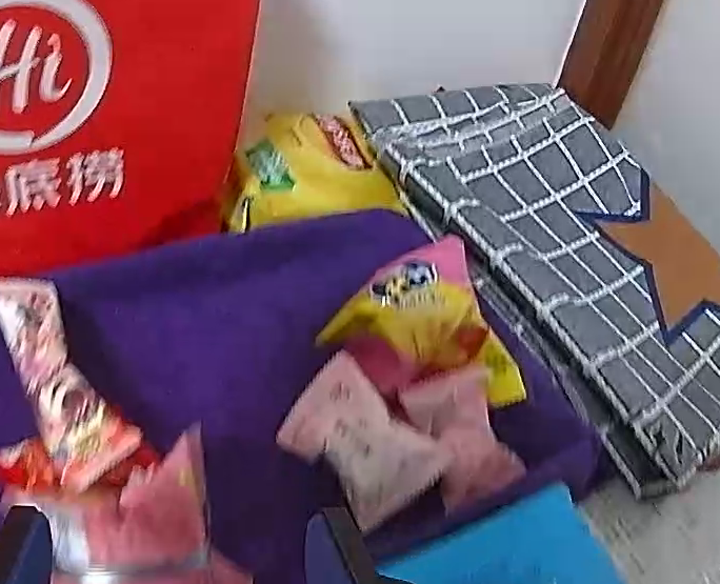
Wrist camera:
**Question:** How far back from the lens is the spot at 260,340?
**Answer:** Depth: 35.6 cm.

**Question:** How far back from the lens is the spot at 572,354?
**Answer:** Depth: 36.0 cm.

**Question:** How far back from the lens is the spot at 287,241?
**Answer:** Depth: 39.0 cm.

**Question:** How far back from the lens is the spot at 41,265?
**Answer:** Depth: 31.5 cm.

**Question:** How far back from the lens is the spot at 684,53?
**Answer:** Depth: 57.7 cm.

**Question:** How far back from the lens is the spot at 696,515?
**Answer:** Depth: 35.1 cm.

